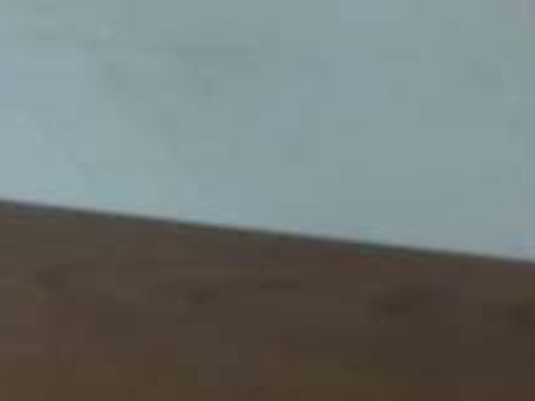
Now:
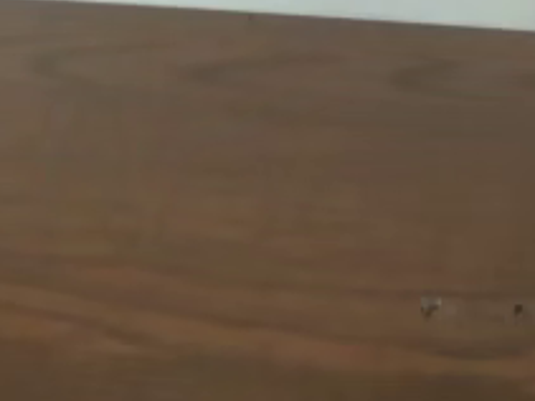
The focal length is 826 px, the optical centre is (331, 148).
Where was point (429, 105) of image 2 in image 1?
[408, 336]
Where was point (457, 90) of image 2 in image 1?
[435, 320]
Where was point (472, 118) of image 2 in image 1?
[449, 351]
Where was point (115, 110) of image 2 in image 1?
[111, 330]
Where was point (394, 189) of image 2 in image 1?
out of view
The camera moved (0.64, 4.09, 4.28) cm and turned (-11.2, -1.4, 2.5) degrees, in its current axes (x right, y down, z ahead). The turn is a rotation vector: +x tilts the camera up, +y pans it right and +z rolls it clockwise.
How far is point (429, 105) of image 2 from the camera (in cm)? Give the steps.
In image 1: (408, 336)
Lens distortion: small
With the camera's turn undone = (408, 336) rotated by (11.2, 1.4, -2.5) degrees = (431, 168)
Disparity in y = 168 - 105 = 63 px
Pixels from centre = 168 - 148 = 20 px
Depth = (focal length * move down - pixels from centre * move ahead) / disparity = (826 * 4.09 - 20 * 4.28) / 63 = (3378.34 - 85.6) / 63 = 3292.74 / 63 = 52.3 cm
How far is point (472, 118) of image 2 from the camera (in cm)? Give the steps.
In image 1: (449, 351)
Lens distortion: small
With the camera's turn undone = (449, 351) rotated by (11.2, 1.4, -2.5) degrees = (471, 181)
Disparity in y = 181 - 118 = 63 px
Pixels from centre = 181 - 148 = 33 px
Depth = (focal length * move down - pixels from centre * move ahead) / disparity = (826 * 4.09 - 33 * 4.28) / 63 = (3378.34 - 141.24) / 63 = 3237.1 / 63 = 51.4 cm
